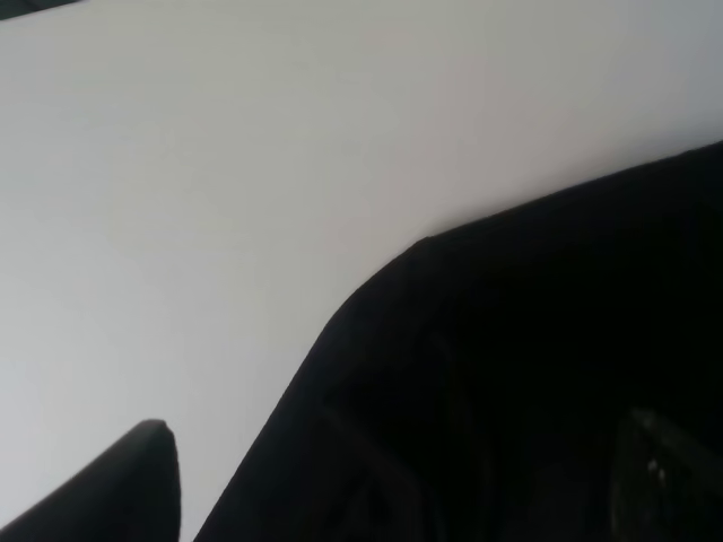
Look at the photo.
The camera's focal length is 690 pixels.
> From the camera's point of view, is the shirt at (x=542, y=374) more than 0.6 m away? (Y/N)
N
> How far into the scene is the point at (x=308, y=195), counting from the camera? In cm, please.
about 28.8 cm
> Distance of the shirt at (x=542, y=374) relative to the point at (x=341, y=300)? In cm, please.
about 8.7 cm
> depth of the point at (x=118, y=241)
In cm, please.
about 28.9 cm
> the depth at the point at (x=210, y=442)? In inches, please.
about 11.6 in
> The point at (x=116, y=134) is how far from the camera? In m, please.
about 0.287 m
